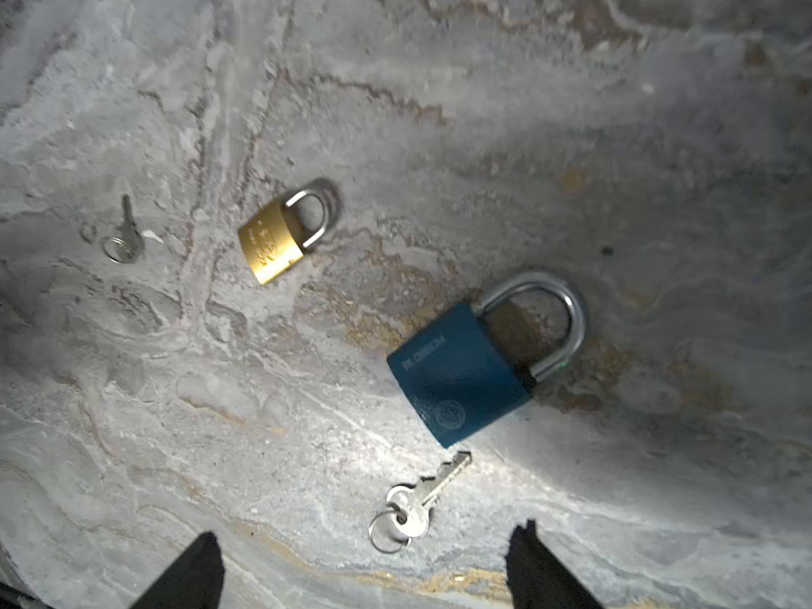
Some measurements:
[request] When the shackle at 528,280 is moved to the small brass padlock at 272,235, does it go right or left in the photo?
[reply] Left
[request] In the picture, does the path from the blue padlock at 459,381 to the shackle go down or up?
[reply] Up
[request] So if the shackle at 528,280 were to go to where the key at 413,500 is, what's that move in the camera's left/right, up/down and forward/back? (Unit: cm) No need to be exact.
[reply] 3 centimetres left, 8 centimetres down, 3 centimetres forward
